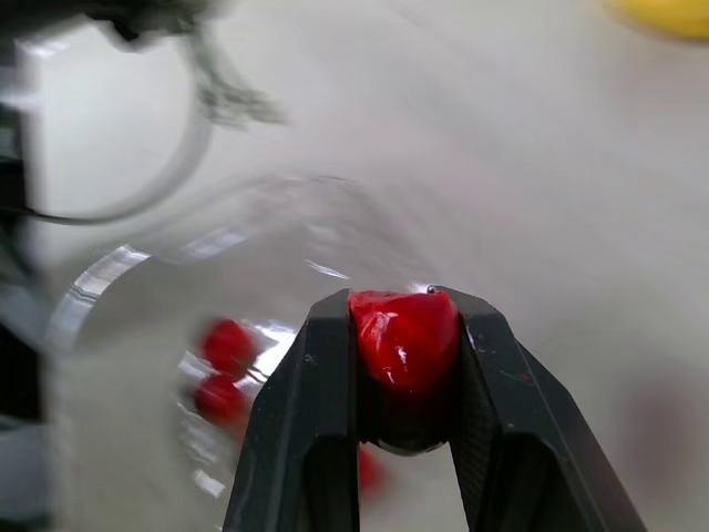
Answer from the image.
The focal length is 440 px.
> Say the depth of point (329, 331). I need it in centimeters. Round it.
7 centimeters
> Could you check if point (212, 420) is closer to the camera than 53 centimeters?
yes
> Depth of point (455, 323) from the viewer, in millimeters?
74 millimeters
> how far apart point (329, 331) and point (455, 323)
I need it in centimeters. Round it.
2 centimeters
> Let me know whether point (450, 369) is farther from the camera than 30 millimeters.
yes
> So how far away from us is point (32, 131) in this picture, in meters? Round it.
0.45 meters
